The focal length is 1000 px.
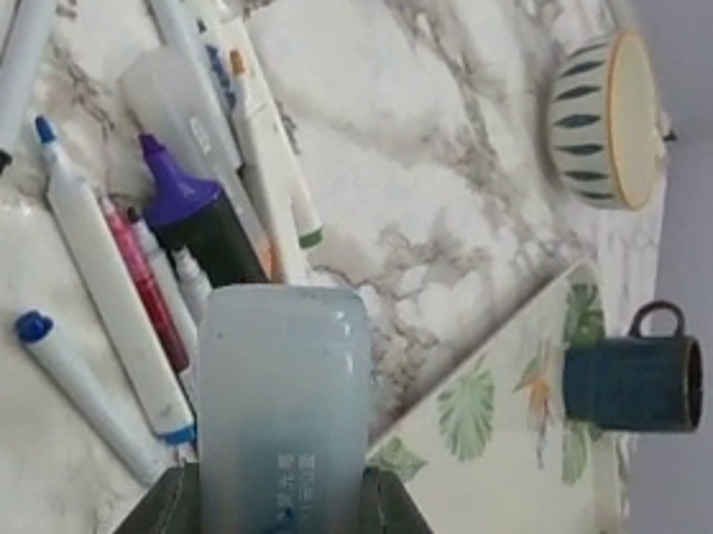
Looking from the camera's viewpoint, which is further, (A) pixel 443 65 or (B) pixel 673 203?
(B) pixel 673 203

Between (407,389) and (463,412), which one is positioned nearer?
(407,389)

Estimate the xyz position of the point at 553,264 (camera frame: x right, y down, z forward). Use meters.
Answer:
(0.130, -0.001, 0.668)

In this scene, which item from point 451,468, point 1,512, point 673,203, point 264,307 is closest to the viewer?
point 264,307

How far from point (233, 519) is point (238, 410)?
1.6 centimetres

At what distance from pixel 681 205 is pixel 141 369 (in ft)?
2.582

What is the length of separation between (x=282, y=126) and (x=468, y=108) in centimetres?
20.5

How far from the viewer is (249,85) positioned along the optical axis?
348 millimetres

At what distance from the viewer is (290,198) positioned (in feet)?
1.215

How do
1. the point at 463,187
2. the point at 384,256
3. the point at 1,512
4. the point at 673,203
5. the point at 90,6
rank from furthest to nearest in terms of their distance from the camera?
the point at 673,203, the point at 463,187, the point at 384,256, the point at 90,6, the point at 1,512

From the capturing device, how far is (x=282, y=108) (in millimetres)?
395

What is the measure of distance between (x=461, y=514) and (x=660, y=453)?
43.4cm

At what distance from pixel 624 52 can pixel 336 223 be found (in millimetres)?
288

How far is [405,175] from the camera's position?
48.4 centimetres

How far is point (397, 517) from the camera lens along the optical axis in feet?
0.396

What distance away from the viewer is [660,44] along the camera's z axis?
0.899m

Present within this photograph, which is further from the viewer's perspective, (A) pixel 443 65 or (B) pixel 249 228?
(A) pixel 443 65

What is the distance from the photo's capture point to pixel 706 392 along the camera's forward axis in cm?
89.4

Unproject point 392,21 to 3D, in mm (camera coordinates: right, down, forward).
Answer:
(16, -112, 477)

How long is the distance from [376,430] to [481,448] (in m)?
0.108

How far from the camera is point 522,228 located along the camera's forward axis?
62.1 cm

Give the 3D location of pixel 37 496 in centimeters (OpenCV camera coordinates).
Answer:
(-9.1, 6.6, 27.8)

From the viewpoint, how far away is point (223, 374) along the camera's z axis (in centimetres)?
13.3
